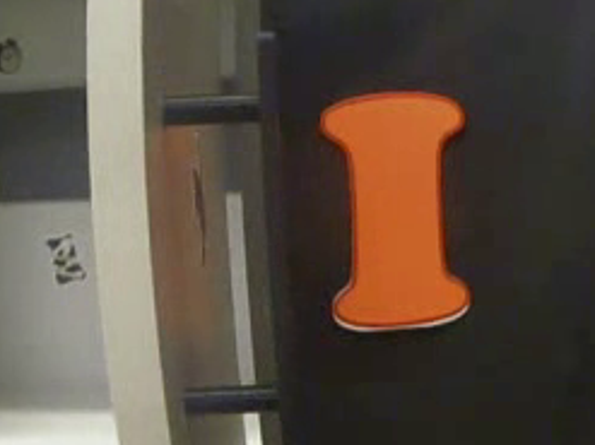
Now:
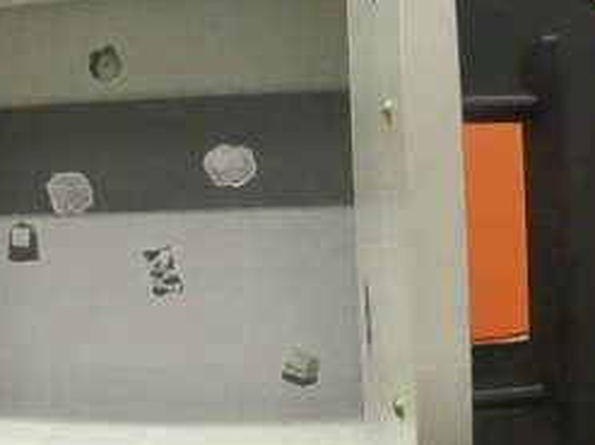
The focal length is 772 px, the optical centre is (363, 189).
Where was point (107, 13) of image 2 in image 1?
[6, 7]
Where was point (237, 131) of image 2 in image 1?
hidden
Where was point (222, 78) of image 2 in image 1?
hidden
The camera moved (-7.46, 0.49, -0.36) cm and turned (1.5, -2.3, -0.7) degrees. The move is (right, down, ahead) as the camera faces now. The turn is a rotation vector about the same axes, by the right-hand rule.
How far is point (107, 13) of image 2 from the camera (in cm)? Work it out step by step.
Match in image 1: (6, 7)
Lens distortion: too large to triangulate
Depth ~ 76.6 cm
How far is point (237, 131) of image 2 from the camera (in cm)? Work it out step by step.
Match in image 1: hidden, so can't triangulate
Depth ~ 76.8 cm
